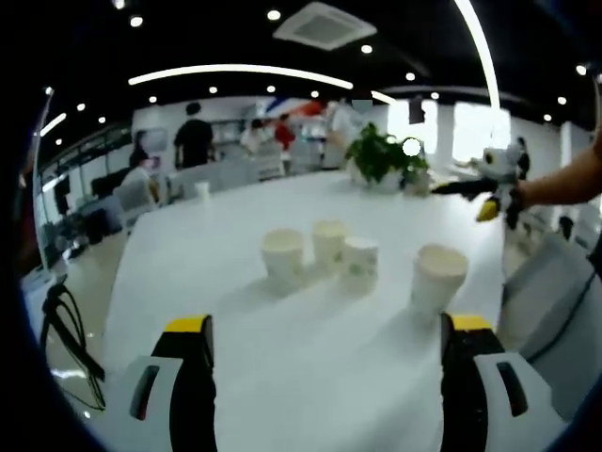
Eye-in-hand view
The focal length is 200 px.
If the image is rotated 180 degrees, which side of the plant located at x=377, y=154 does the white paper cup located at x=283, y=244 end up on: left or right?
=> right
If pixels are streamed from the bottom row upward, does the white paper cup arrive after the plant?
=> no
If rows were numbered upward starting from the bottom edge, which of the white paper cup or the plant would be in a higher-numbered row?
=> the plant
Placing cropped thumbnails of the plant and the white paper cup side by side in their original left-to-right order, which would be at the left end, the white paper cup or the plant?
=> the white paper cup
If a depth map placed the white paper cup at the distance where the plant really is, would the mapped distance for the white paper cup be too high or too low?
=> too high
